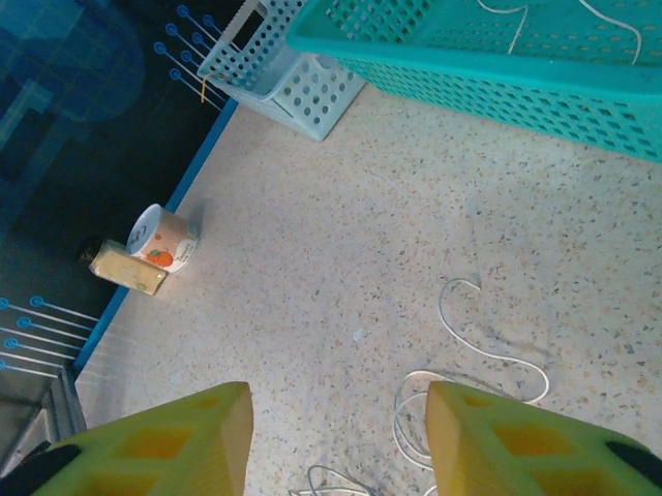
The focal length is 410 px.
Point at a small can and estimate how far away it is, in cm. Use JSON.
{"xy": [161, 238], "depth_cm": 50.3}
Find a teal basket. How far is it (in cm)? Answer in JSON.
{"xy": [569, 83], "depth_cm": 15.2}
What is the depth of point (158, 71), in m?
0.656
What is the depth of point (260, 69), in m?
0.634
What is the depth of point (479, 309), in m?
0.250
